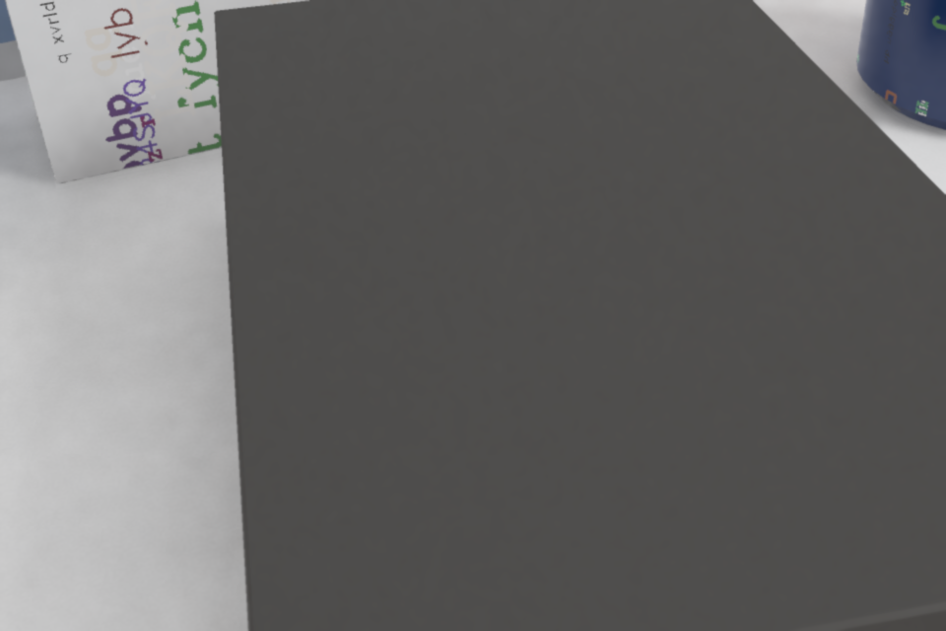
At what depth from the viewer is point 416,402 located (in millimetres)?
210

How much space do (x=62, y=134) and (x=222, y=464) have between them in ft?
0.522

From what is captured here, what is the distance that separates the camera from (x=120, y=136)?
0.410m

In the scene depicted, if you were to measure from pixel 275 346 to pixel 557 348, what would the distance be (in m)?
0.051

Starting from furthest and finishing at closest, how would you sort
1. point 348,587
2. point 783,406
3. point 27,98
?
point 27,98 > point 783,406 > point 348,587

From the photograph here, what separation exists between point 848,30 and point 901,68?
0.258 ft

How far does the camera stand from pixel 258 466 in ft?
0.653

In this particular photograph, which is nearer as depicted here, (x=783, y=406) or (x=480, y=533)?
(x=480, y=533)

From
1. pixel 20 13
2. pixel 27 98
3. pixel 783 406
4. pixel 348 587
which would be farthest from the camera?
pixel 27 98

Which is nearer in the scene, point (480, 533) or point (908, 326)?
point (480, 533)

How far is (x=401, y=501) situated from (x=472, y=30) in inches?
7.09

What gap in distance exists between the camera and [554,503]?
19.0 cm

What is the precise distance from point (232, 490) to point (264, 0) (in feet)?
0.605

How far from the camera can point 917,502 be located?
187mm

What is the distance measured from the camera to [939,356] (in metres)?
0.215

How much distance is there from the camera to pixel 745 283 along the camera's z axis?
235 millimetres

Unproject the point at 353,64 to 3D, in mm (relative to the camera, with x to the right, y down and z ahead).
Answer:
(-31, -65, 321)

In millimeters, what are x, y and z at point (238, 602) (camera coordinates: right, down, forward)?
(-50, 61, 262)

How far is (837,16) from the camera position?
1.632 ft

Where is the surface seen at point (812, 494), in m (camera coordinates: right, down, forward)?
(0.052, 0.027, 0.189)

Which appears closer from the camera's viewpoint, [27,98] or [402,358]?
[402,358]

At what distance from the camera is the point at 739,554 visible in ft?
0.590

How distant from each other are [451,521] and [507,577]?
0.046ft
